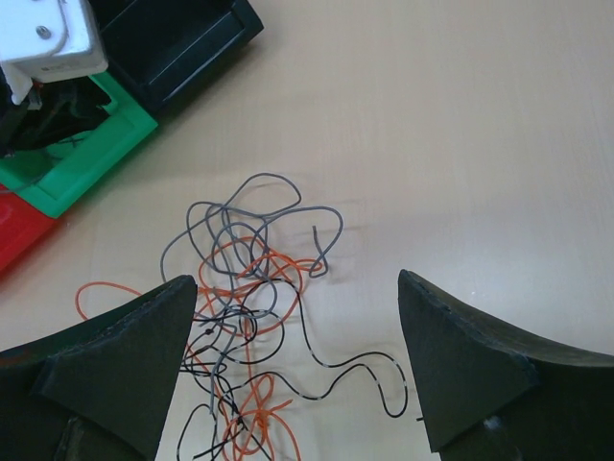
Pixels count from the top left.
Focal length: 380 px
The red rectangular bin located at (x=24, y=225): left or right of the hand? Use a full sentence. Compared with the jaws, the red rectangular bin is off to the left.
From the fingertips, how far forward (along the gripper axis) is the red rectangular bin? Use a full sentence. Along the gripper's pointing direction, the red rectangular bin lies ahead of the fingertips by 124 millimetres.
